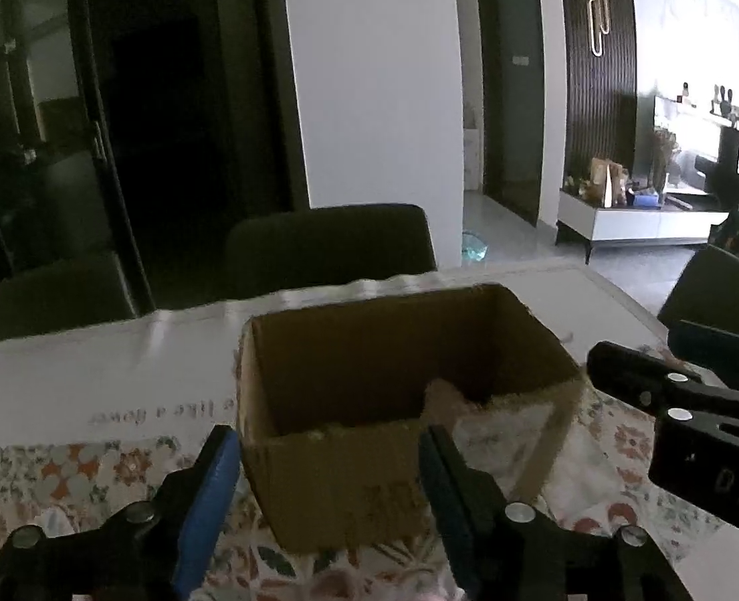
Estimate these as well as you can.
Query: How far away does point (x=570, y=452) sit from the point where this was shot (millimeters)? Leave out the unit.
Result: 375
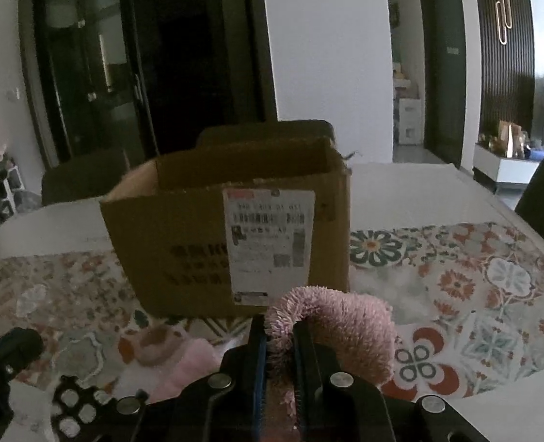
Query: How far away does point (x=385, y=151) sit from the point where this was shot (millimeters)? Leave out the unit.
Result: 1504
